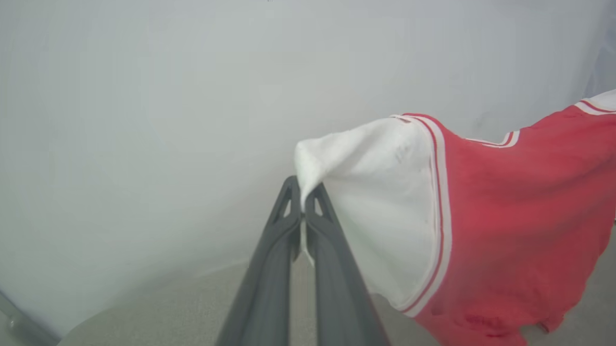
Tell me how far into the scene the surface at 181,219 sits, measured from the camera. Around 24.3 inches.
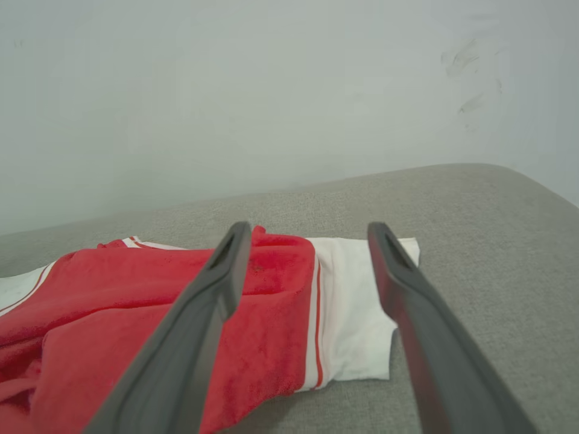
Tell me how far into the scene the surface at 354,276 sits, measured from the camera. Around 9.1 inches.
